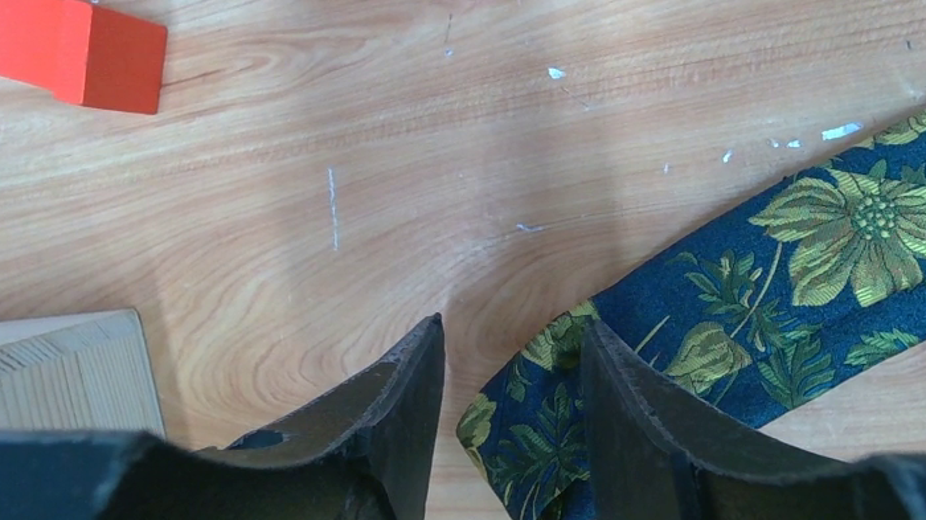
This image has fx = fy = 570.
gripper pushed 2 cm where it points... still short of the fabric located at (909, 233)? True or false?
False.
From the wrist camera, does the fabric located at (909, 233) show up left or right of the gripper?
Right.
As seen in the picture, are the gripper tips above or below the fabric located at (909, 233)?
Below.
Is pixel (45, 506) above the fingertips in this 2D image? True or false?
False.
